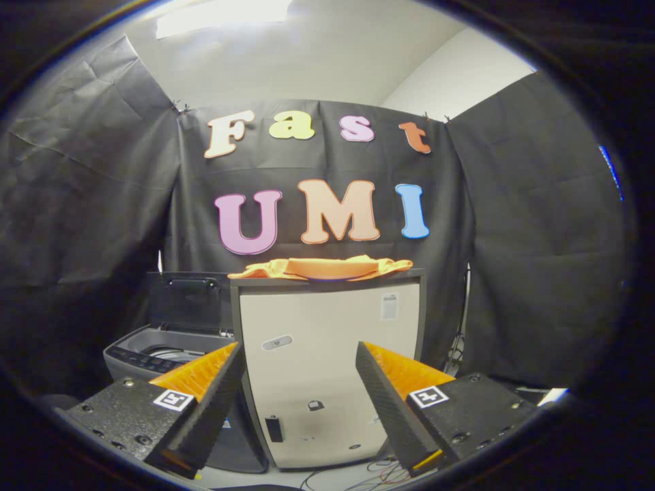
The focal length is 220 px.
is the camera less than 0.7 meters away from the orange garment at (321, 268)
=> Yes
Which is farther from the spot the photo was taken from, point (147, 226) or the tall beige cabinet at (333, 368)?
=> Point (147, 226).
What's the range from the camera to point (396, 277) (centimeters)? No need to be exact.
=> The depth is 41 centimeters.
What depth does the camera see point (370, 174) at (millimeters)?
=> 991 millimeters.
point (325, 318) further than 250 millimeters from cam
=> Yes
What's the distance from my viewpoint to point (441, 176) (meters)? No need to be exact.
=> It's about 1.07 meters away.
